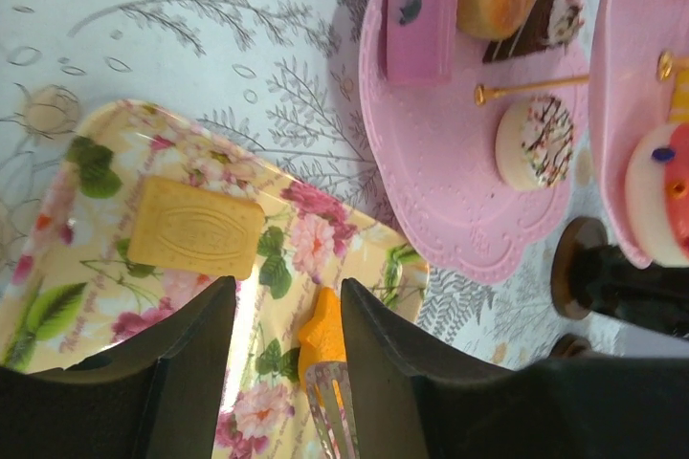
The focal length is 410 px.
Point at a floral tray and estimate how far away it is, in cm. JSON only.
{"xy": [85, 296], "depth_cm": 16.0}
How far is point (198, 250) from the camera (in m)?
0.175
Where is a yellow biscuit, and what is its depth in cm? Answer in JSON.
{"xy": [198, 225], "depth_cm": 17.3}
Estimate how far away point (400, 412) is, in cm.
6.6
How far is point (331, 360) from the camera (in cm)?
21.4
